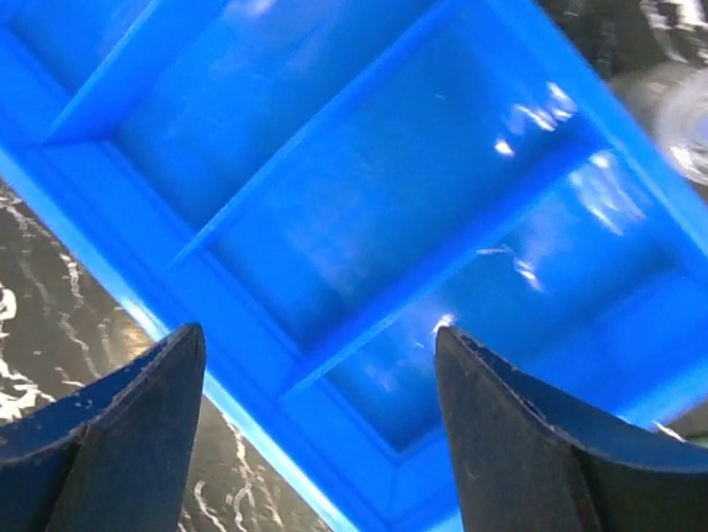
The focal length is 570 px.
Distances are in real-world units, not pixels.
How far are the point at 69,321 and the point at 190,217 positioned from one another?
114mm

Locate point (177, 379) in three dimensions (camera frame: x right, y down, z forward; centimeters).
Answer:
(-3.7, 2.4, 11.8)

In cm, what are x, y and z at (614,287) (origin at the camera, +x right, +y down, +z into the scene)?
(12.9, 1.1, 29.0)

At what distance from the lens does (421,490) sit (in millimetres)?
281

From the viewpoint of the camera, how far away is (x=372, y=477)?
0.948 ft

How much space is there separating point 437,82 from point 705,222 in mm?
132

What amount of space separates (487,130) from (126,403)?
23.2 cm

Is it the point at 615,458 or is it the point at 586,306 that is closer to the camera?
the point at 615,458

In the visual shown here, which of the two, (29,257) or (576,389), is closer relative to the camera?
(576,389)

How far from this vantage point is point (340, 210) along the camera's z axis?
0.987 ft

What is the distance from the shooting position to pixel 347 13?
275 millimetres

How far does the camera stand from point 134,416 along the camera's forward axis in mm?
92

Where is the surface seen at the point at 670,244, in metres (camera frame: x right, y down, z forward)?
(0.147, -0.010, 0.271)

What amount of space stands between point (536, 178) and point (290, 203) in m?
0.12

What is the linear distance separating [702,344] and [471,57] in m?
0.16

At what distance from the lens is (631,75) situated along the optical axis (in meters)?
0.27

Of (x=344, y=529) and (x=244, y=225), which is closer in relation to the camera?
(x=344, y=529)

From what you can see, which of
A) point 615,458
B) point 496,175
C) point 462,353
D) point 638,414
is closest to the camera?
point 615,458

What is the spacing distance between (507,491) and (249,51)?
0.832ft

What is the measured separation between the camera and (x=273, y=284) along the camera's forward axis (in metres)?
0.32

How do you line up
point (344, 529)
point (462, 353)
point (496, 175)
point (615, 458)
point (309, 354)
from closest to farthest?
point (615, 458) → point (462, 353) → point (344, 529) → point (496, 175) → point (309, 354)

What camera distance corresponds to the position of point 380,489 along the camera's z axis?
11.31 inches

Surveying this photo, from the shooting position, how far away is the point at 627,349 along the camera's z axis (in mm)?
260
